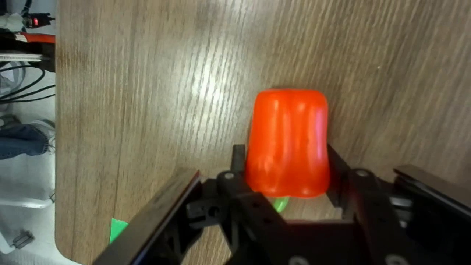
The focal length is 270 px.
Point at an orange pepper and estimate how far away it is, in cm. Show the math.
Position in the image: (288, 136)
Edge pixels: (247, 150), (327, 149)
Size in pixels = sqrt((327 - 247)^2 + (150 - 149)^2) = 80 px
True size: about 4.2 cm
Depth = focal length * true size / size in pixels = 270 * 4.2 / 80 = 14.2 cm
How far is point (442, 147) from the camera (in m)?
0.168
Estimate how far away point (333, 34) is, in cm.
16.5
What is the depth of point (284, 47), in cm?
17.3
